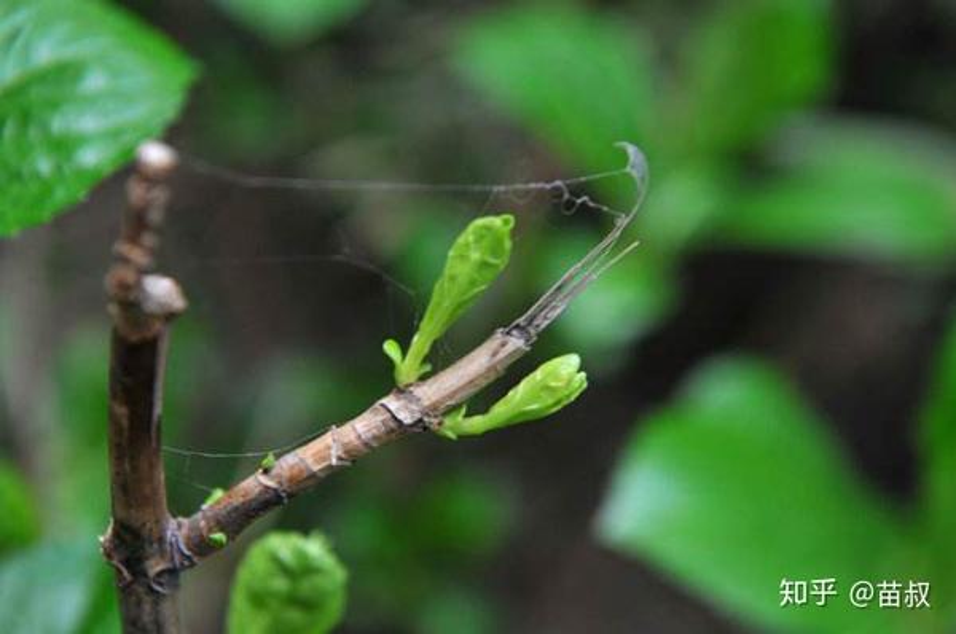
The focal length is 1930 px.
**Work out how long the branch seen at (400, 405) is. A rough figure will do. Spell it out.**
six centimetres

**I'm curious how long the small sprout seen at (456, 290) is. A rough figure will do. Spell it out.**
two centimetres

